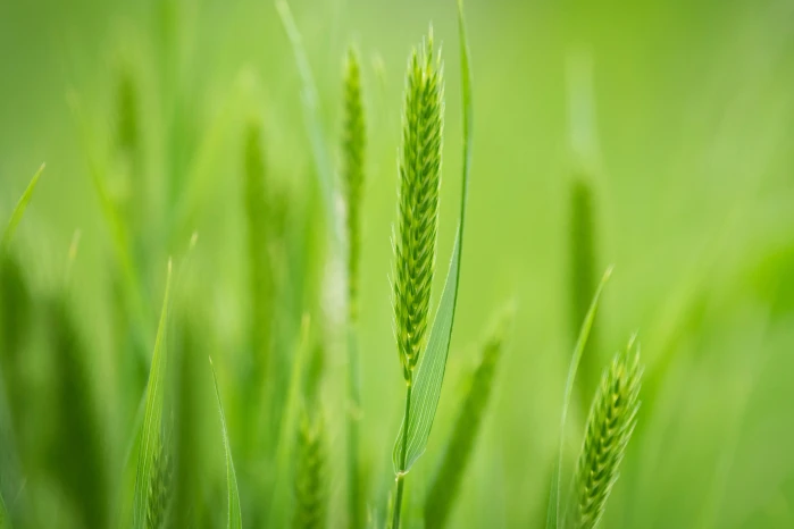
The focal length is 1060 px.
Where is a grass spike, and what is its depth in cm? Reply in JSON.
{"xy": [417, 201], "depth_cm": 18.5}
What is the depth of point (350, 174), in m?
0.221
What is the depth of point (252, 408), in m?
0.280
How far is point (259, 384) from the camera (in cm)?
27.1
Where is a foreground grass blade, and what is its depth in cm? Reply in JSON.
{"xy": [448, 299], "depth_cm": 19.3}
